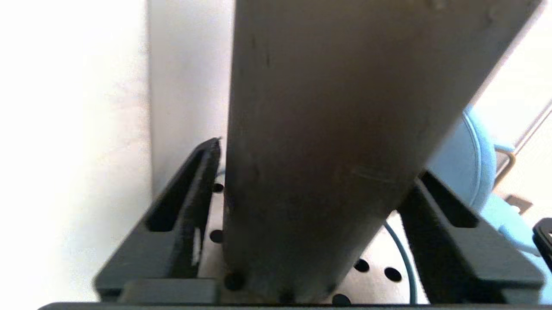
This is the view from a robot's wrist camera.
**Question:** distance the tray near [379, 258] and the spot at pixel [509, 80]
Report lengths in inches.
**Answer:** About 44.3 in.

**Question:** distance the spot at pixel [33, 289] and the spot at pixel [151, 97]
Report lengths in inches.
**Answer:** About 3.9 in.

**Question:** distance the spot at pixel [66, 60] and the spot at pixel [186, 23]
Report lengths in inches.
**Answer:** About 1.8 in.

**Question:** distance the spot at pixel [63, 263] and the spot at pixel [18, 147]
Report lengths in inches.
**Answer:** About 2.3 in.

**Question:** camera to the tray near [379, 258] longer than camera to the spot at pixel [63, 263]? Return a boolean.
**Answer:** True

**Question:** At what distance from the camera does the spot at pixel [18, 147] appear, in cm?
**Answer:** About 9.0 cm.

